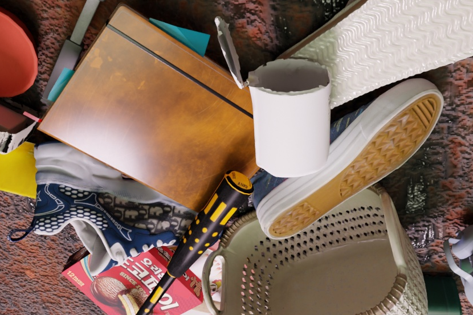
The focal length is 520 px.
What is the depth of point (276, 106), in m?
0.455
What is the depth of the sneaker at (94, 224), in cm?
63.4
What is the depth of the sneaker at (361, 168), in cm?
57.6
